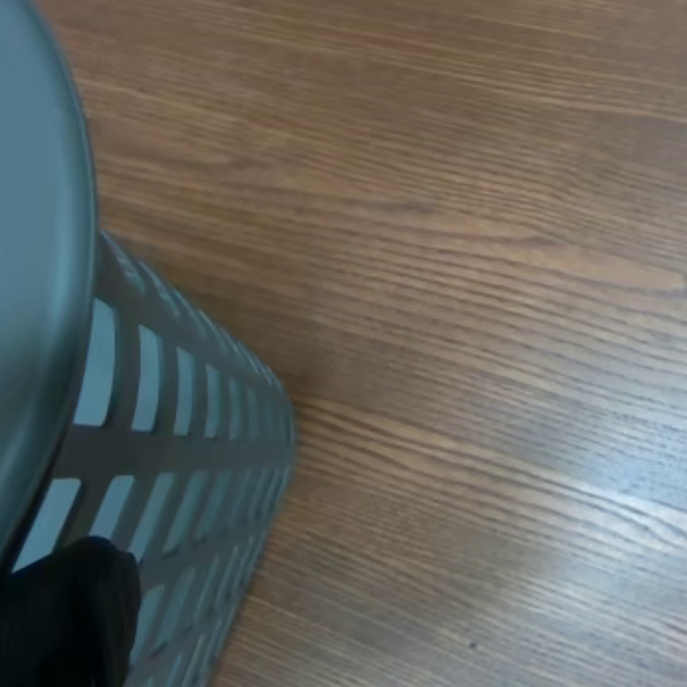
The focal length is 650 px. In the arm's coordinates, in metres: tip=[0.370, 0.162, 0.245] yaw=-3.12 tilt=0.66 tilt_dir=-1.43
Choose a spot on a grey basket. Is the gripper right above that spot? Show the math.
Grey basket: at (22, 375)
Spot straight below the gripper: (476, 506)
Gap right in the picture ~ -0.048 m
Gap up in the picture ~ 0.027 m
Picture right, in the arm's axes = (cos(yaw), sin(yaw)) = (cos(-3.12), sin(-3.12)) = (-1.000, -0.022)
Picture up, in the arm's axes = (-sin(yaw), cos(yaw)) = (0.022, -1.000)
Move = gap right * picture right + gap up * picture up = -0.048 * (-1.000, -0.022) + 0.027 * (0.022, -1.000) = (0.049, -0.026) m
New position = tip + move = (0.370, 0.162) + (0.049, -0.026) = (0.419, 0.136) m
Length of the move = sqrt(0.049**2 + (-0.026)**2) = 0.055 m
Lined up (within 0.02 m)? 0.055 >= 0.02, so no
